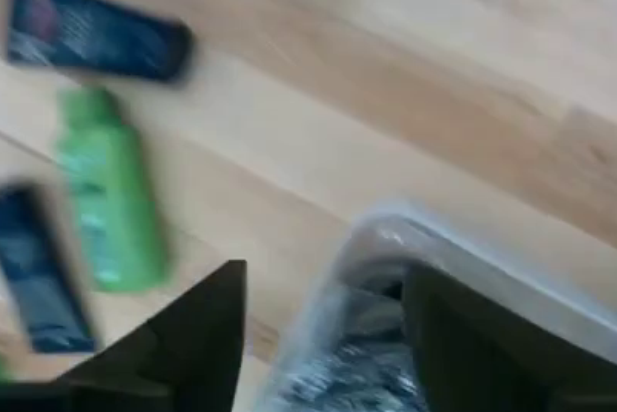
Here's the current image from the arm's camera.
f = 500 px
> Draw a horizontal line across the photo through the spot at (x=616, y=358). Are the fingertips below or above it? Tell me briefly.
The fingertips appear above the spot at (x=616, y=358) in the photo.
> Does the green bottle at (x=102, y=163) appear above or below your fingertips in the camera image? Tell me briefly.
In the camera image, the green bottle at (x=102, y=163) is above the fingertips.
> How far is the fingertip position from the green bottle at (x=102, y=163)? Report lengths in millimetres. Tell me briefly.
Estimated at 155 mm.
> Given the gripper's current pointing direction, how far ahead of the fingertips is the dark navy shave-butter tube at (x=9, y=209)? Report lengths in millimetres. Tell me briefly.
I'd say 132 mm.
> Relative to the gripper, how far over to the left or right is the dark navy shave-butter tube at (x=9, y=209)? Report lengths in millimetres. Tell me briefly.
Approximately 144 mm to the left.
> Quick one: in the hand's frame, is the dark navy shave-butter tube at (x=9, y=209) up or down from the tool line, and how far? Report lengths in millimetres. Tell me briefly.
Shift 35 mm down.
